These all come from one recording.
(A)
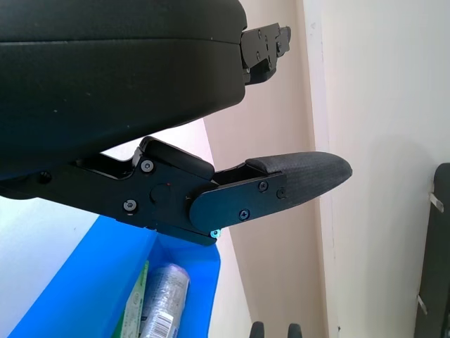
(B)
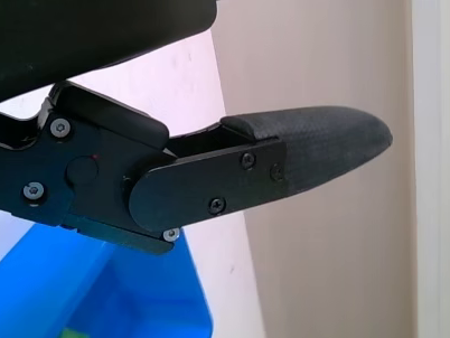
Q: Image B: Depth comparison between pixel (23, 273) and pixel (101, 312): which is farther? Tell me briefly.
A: Pixel (101, 312) is the farther one.
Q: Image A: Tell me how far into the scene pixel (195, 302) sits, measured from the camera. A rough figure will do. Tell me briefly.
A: 31 centimeters or so.
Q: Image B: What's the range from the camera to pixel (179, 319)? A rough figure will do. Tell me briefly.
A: About 36 centimeters.
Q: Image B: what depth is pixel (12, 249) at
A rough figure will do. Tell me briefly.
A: Estimated at 25 centimeters.
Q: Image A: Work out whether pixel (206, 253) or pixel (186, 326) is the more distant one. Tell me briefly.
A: Pixel (206, 253).
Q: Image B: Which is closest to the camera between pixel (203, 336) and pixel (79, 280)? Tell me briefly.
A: Pixel (79, 280), I think.
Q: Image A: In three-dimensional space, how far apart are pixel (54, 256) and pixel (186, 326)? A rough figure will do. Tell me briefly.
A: That's roughly 17 centimeters.
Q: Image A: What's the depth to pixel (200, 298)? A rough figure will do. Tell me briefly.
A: Maybe 32 centimeters.
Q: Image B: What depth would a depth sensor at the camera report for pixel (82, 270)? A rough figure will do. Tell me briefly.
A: Around 22 centimeters.
